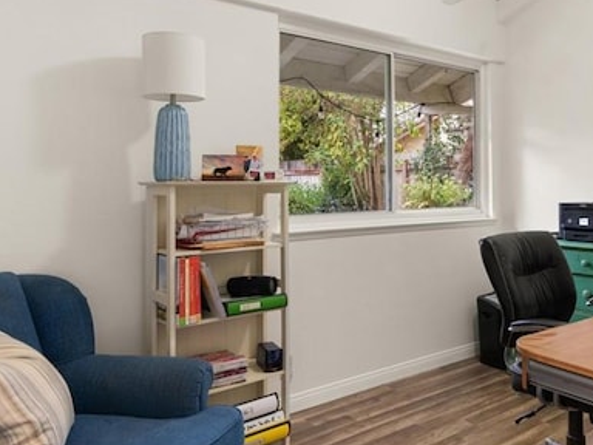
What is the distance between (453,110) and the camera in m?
3.82

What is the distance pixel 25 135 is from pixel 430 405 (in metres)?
2.41

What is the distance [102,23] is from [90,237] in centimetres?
94

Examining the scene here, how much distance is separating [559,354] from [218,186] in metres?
1.56

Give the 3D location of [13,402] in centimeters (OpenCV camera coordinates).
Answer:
(-75, 48, 156)

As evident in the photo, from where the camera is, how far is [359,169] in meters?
3.37

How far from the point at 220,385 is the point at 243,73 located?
1522 mm

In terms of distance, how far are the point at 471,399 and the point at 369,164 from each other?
1573mm

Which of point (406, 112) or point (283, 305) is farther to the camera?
point (406, 112)

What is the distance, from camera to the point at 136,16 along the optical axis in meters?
2.47

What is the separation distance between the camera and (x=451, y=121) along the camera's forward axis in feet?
12.5

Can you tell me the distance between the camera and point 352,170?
11.0 feet

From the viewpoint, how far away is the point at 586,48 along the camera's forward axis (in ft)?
10.9

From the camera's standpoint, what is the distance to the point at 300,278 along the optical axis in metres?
2.97

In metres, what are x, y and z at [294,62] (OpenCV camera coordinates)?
(-0.01, -0.95, 3.08)

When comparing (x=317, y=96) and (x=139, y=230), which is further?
(x=317, y=96)

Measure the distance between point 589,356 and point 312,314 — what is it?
1.76 m

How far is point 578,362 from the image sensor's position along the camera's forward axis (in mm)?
1394

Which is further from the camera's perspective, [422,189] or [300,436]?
[422,189]

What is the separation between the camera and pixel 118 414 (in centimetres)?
193

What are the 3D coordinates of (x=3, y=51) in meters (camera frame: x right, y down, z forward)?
(-1.14, -0.68, 2.23)
